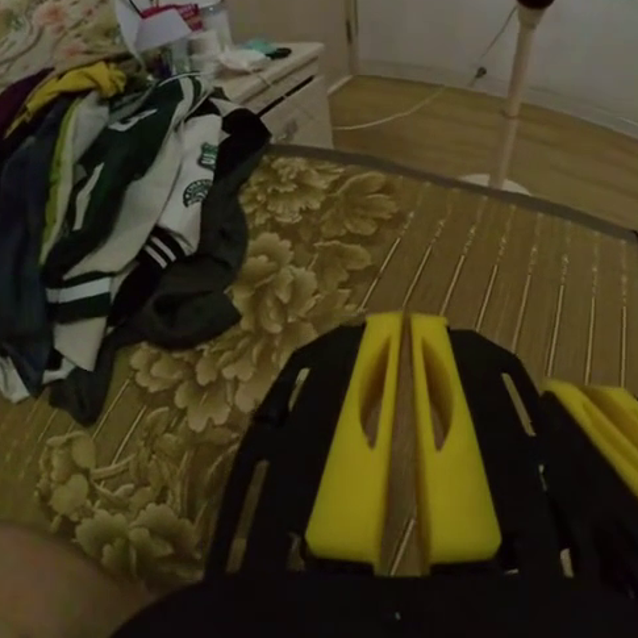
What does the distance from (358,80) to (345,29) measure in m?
0.496

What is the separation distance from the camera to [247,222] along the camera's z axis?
0.894m

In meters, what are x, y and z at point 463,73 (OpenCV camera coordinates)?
(1.123, -2.144, 2.626)

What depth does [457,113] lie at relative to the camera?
246.1 cm

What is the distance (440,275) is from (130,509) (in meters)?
0.723

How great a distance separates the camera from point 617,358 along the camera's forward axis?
1.781ft

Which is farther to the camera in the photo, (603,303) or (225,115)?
(225,115)

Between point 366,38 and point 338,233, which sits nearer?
point 338,233

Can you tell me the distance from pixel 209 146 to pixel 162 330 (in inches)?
20.53

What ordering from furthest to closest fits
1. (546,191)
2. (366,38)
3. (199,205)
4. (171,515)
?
(366,38) > (546,191) > (199,205) > (171,515)

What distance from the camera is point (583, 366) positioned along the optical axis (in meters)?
0.551

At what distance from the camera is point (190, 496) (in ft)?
1.810

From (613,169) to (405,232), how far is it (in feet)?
7.322

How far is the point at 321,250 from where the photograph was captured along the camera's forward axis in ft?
2.635

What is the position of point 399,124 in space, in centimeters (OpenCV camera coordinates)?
(52.2, -141.5, 244.1)

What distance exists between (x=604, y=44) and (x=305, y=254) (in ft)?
9.671

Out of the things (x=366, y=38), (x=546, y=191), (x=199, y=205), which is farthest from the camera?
(x=366, y=38)

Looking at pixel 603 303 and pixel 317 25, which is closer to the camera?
pixel 603 303

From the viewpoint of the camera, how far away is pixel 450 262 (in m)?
0.734

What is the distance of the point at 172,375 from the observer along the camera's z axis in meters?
0.684

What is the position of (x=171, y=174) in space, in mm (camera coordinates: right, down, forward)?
(-344, -323, 794)

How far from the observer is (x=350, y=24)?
2687 millimetres

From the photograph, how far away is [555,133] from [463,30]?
3.798 ft
